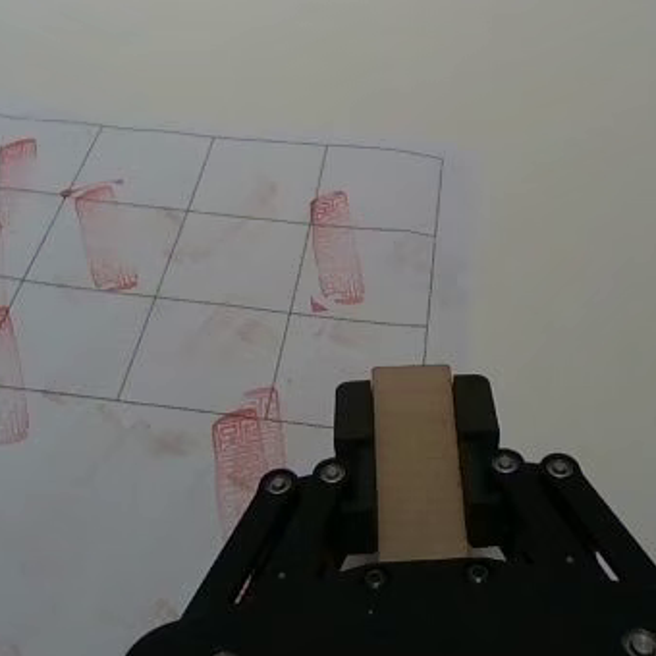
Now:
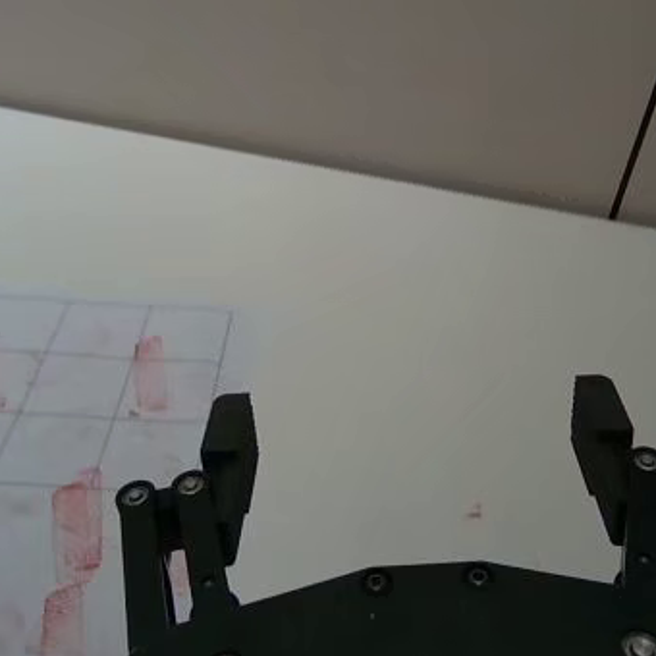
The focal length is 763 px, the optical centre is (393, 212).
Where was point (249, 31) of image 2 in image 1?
out of view
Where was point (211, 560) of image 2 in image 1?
on the gripper
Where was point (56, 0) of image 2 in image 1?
out of view
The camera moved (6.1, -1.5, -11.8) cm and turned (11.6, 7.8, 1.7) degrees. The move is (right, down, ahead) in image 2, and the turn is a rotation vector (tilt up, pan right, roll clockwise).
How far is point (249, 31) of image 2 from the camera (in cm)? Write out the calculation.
In image 1: out of view, so can't triangulate
Depth by eye ~ 42.1 cm
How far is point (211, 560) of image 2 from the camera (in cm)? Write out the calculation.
In image 1: it moves with the camera, so can't triangulate
Depth by eye ~ 13.7 cm
